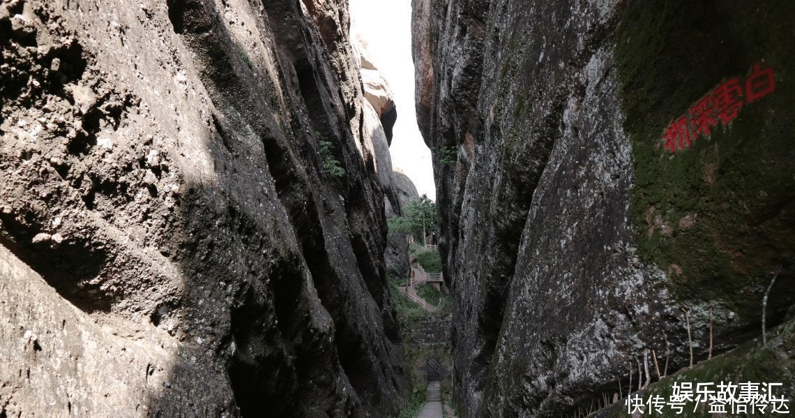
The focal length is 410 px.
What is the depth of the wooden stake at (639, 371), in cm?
350.8
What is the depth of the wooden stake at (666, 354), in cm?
339.6
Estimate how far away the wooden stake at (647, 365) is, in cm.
348.4
